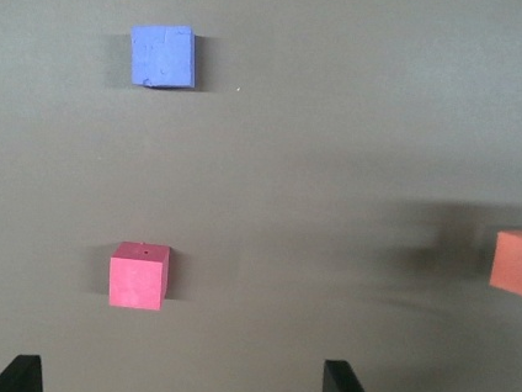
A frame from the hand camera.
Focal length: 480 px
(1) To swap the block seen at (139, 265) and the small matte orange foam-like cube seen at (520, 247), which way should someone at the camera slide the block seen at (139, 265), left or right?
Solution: right
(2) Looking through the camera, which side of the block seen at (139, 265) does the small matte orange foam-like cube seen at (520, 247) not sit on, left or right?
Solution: left
